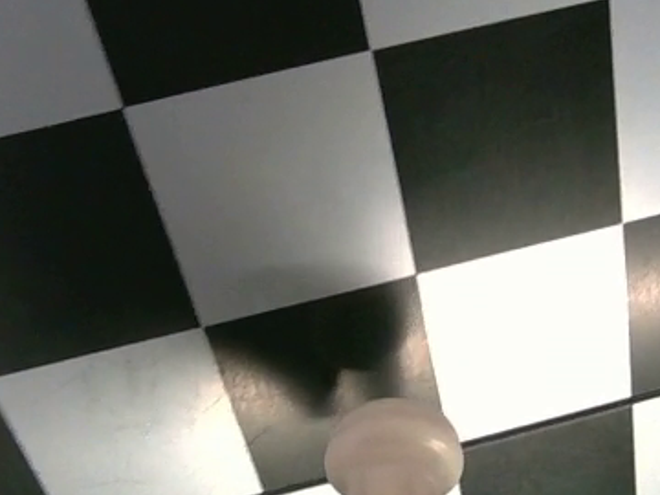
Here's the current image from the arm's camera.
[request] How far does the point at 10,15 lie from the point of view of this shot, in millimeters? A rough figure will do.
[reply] 88mm
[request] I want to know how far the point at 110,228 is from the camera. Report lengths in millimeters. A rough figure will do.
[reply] 98mm
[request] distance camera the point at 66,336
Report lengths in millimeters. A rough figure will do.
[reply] 103mm
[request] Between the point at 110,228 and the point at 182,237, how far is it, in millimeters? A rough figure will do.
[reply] 9mm
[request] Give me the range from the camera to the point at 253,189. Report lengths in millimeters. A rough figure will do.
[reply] 97mm
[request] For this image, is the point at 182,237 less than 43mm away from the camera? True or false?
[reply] false
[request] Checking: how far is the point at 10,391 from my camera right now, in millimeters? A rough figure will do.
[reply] 105mm
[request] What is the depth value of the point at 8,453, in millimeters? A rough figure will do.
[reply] 109mm
